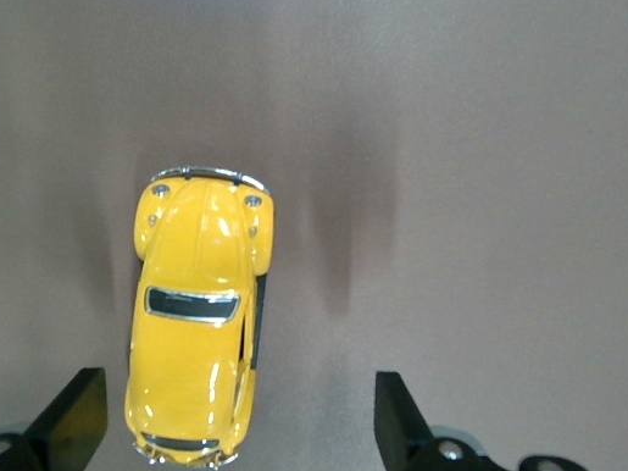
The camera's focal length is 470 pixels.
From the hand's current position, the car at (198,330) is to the left.
